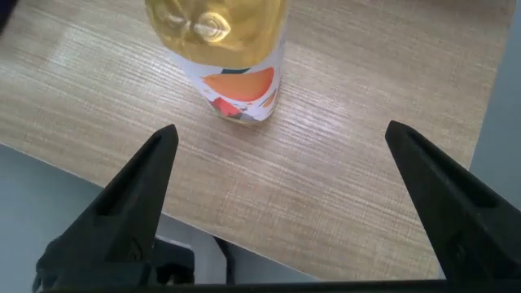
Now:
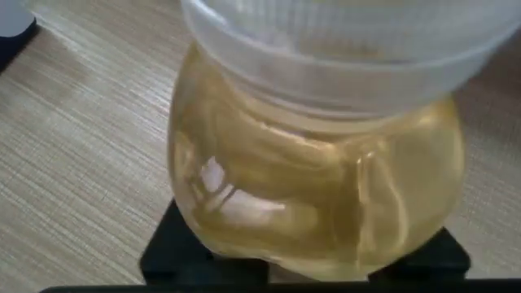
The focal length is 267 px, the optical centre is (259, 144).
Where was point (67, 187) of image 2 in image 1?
[94, 79]
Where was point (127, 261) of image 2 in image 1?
[149, 120]
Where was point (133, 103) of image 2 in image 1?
[129, 11]
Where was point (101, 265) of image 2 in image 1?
[131, 125]
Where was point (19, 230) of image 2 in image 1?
[68, 112]
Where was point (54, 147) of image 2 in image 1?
[77, 52]
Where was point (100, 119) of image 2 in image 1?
[106, 27]
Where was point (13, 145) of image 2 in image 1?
[45, 55]
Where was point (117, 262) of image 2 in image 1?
[142, 122]
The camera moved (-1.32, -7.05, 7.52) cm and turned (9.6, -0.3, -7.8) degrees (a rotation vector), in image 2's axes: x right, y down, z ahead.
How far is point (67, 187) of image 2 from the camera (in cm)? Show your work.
In image 1: (94, 79)
Lens distortion: small
Without the rotation = (94, 79) rotated by (-9.6, 0.3, 7.8) degrees = (108, 104)
Disparity in y = 104 − 187 = -83 px
Pixels from centre = 104 − 144 = -40 px
Depth = (focal length × move down − pixels from centre × move ahead) ÷ disparity = (267 × (-7.05) − (-40) × 7.52) ÷ (-83) = (-1882.35 − (-300.8)) ÷ (-83) = -1581.55 ÷ (-83) = 19.1 cm
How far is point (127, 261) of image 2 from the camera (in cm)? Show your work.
In image 1: (149, 120)
Lens distortion: small
Without the rotation = (149, 120) rotated by (-9.6, 0.3, 7.8) degrees = (152, 150)
Disparity in y = 150 − 261 = -111 px
Pixels from centre = 150 − 144 = 6 px
Depth = (focal length × move down − pixels from centre × move ahead) ÷ disparity = (267 × (-7.05) − 6 × 7.52) ÷ (-111) = (-1882.35 − 45.12) ÷ (-111) = -1927.47 ÷ (-111) = 17.4 cm
